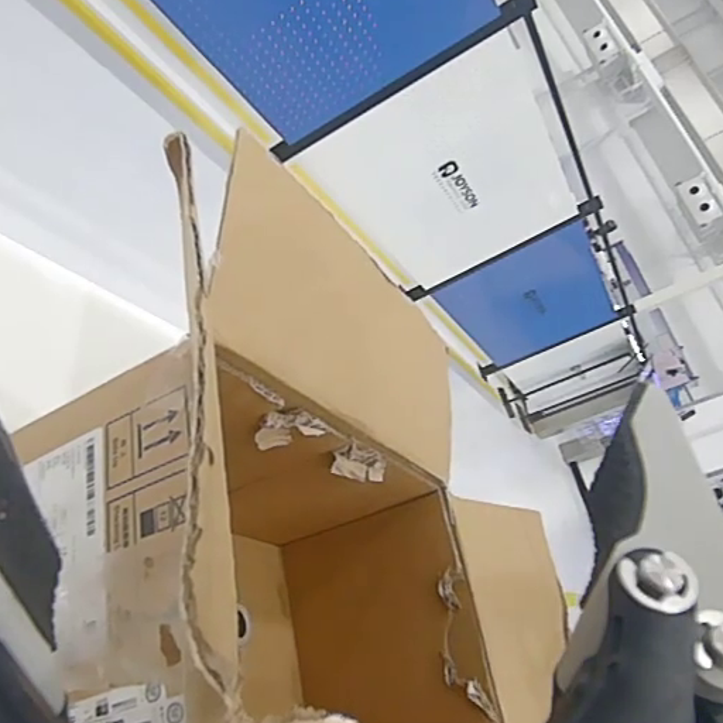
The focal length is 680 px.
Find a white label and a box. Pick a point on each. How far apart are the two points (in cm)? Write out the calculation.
White label: at (65, 482), depth ≈ 31.1 cm
Box: at (278, 600), depth ≈ 55.0 cm
Offset in the image plane ≈ 16.6 cm
Depth offset = 55.0 - 31.1 = 23.9 cm
Total distance = √(offset in the image plane² + depth offset²) = √(16.6² + 23.9²) = 29.1 cm
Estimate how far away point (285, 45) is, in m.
2.268
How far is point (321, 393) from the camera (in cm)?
38.8
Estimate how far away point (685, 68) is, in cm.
640.5
